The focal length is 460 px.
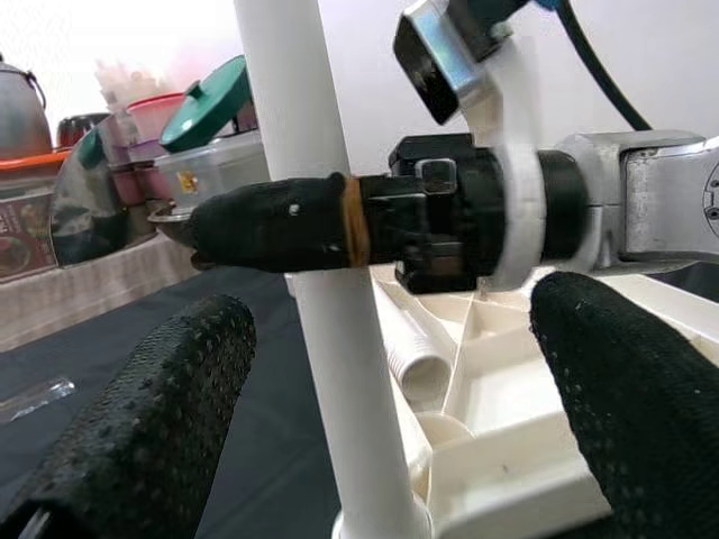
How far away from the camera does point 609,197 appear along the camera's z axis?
167 mm

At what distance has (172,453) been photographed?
64 millimetres

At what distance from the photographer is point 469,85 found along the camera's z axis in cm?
15.7

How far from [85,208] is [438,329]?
1.016 meters

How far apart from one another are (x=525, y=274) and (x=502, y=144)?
0.154ft

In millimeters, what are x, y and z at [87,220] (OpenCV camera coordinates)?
(-660, -115, 1090)

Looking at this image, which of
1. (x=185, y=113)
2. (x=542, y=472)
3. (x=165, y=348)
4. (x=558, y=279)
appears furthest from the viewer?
(x=185, y=113)

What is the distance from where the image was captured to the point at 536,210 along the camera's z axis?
15.6 cm

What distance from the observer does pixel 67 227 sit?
106.0 cm

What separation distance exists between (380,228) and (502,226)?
4.3 centimetres

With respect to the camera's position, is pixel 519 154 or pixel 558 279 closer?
pixel 558 279

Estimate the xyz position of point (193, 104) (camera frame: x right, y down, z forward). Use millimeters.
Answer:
(-379, -370, 1025)

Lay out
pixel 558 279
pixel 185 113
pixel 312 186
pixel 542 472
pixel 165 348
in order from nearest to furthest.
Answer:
pixel 165 348
pixel 558 279
pixel 312 186
pixel 542 472
pixel 185 113

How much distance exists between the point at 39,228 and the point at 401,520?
112.3 centimetres

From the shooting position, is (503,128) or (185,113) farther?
(185,113)

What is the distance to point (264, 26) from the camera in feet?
0.523

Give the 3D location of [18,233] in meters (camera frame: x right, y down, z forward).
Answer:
(-0.765, -0.079, 1.011)

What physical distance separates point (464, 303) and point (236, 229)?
1.188ft

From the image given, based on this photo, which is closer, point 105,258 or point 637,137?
point 637,137

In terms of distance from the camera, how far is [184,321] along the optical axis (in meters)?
0.079

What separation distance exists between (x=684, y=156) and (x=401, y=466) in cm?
17.8

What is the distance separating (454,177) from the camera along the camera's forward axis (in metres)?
0.154

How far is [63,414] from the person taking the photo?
0.465 meters
